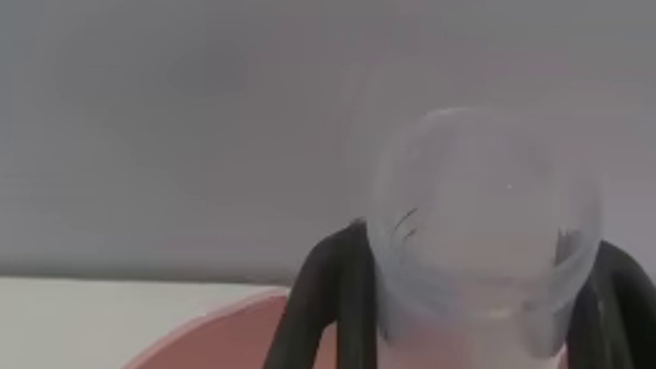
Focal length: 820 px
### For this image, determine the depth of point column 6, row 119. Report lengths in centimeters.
28.0 centimeters from the camera.

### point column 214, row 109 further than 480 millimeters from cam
no

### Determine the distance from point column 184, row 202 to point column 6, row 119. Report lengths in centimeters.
Close to 6.3 centimeters.

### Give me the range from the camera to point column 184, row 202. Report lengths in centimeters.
That's 30.1 centimeters.

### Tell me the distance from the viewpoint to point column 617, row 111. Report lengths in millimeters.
Point column 617, row 111 sits about 260 millimeters away.

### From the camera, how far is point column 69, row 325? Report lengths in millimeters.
311 millimeters or so.

